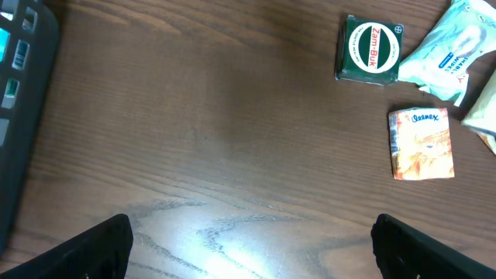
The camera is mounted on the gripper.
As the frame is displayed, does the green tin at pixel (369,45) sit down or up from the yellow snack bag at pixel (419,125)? up
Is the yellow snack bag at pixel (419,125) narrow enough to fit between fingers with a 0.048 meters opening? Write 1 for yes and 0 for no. 0
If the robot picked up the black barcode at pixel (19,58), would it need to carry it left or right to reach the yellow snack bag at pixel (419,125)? right
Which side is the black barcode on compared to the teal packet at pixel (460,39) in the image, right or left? left
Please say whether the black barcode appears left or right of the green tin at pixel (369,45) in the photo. left
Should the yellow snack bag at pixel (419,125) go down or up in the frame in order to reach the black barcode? up
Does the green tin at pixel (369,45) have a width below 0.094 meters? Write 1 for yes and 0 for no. 1
